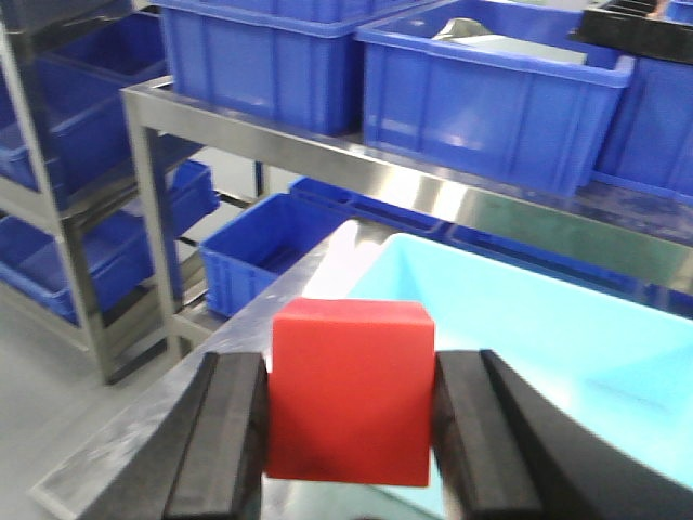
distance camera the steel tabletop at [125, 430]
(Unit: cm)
It's roughly 44.4 cm from the lens.

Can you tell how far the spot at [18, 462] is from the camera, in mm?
1296 mm.

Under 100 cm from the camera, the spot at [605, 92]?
Yes

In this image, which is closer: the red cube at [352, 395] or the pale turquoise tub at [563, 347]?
The red cube is in front.

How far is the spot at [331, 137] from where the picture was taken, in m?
I'd estimate 0.822 m.

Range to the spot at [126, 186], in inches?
Approximately 53.5 in.

